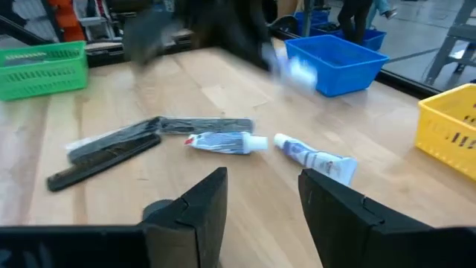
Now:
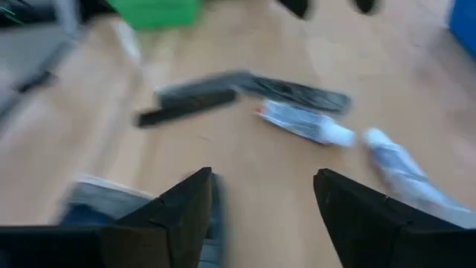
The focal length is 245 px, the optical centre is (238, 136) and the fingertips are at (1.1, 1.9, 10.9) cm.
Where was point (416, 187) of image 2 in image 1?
[320, 155]
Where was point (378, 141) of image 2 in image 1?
[284, 139]
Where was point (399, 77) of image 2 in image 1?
[277, 103]
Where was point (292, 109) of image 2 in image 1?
[215, 134]
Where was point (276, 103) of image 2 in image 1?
[199, 134]
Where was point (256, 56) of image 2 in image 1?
[163, 106]
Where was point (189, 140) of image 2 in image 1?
[124, 185]
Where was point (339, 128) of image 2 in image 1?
[255, 137]
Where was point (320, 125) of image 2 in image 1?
[242, 139]
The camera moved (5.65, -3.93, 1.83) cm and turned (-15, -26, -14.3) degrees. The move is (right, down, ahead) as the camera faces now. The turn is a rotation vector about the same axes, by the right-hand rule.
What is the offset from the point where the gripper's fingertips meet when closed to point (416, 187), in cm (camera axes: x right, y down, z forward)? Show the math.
Same point in image 1: (320, 155)
Lens distortion: small
Without the rotation = (320, 155) rotated by (15, 26, 14.3) degrees = (477, 129)
Disparity in x = 477 − 416 = 61 px
Pixels from centre = 477 − 238 = 239 px
Depth = (focal length × move right − pixels from centre × move ahead) / disparity = (245 × 5.65 − 239 × 1.83) / 61 = (1384.25 − 437.37) / 61 = 946.88 / 61 = 15.5 cm
Right of the camera ≈ 11.4 cm
Down from the camera ≈ 3.3 cm
Offset = (right, down, depth) − fingertips = (11.4, 3.3, 15.5) − (1.1, 1.9, 10.9) = (10.3, 1.4, 4.6) cm
Would the fingertips close on that exact spot? no
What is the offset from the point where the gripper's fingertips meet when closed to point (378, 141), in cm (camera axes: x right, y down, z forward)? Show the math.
Same point in image 1: (284, 139)
Lens distortion: small
Without the rotation = (284, 139) rotated by (15, 26, 14.3) degrees = (429, 97)
Disparity in x = 429 − 378 = 51 px
Pixels from centre = 429 − 238 = 191 px
Depth = (focal length × move right − pixels from centre × move ahead) / disparity = (245 × 5.65 − 191 × 1.83) / 51 = (1384.25 − 349.53) / 51 = 1034.72 / 51 = 20.3 cm
Right of the camera ≈ 11.8 cm
Down from the camera ≈ 0.4 cm
Offset = (right, down, depth) − fingertips = (11.8, 0.4, 20.3) − (1.1, 1.9, 10.9) = (10.7, -1.5, 9.4) cm
Would the fingertips close on that exact spot? no
